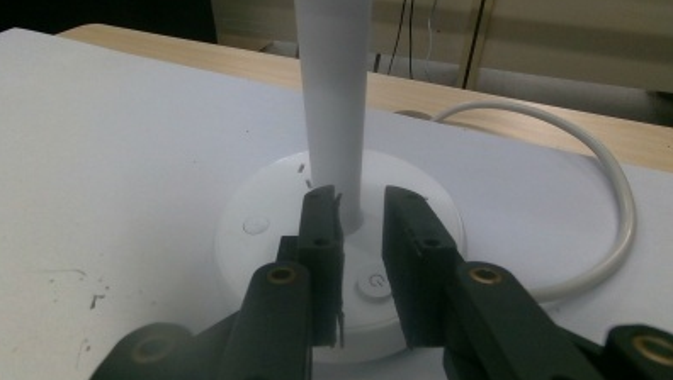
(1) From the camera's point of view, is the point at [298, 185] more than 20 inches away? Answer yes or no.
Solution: no
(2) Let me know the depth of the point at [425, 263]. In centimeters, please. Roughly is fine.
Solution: 7 centimeters
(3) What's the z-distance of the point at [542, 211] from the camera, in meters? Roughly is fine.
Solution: 0.22 meters
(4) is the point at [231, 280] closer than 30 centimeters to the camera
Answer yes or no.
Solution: yes
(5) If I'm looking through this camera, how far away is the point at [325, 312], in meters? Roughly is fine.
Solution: 0.08 meters
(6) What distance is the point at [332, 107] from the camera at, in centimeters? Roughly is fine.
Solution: 12 centimeters
